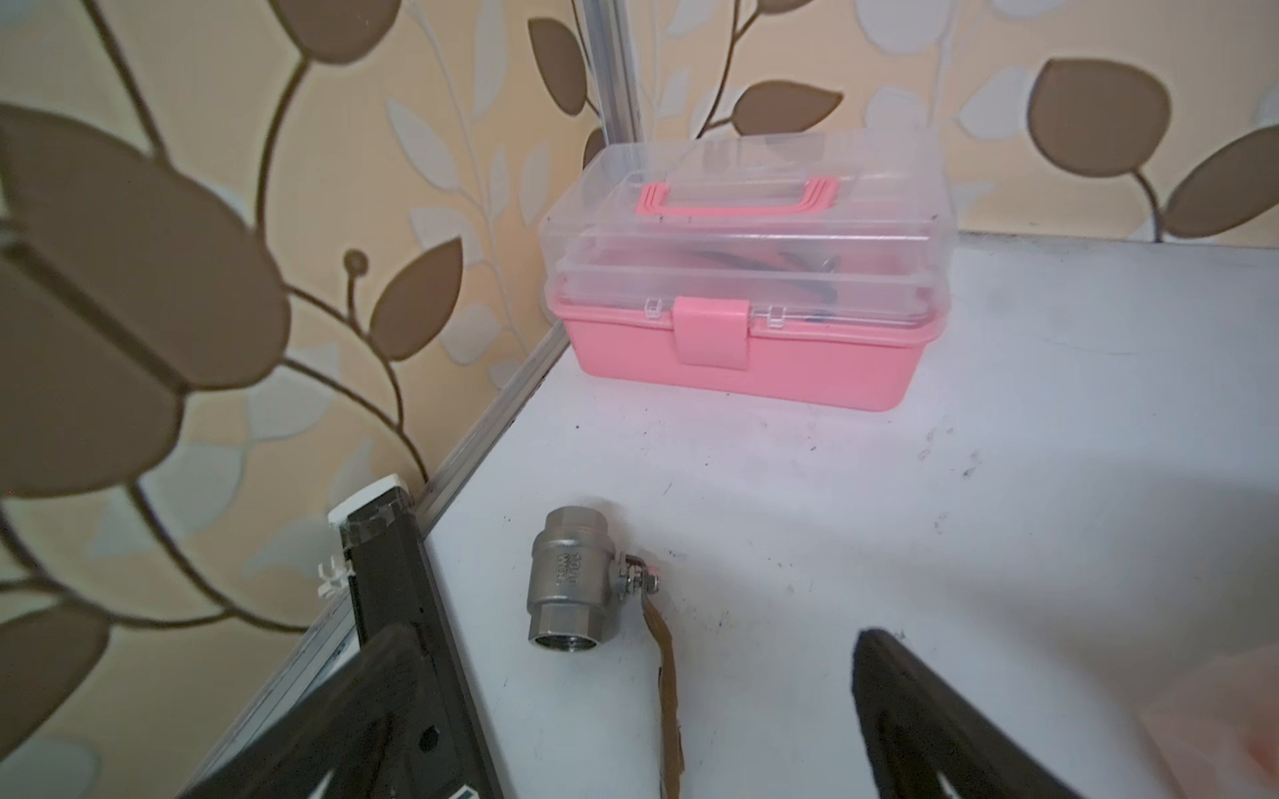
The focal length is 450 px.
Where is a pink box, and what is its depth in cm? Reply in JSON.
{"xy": [757, 275], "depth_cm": 27.0}
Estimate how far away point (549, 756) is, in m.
0.212
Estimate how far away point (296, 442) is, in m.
0.276
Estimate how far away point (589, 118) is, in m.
0.476
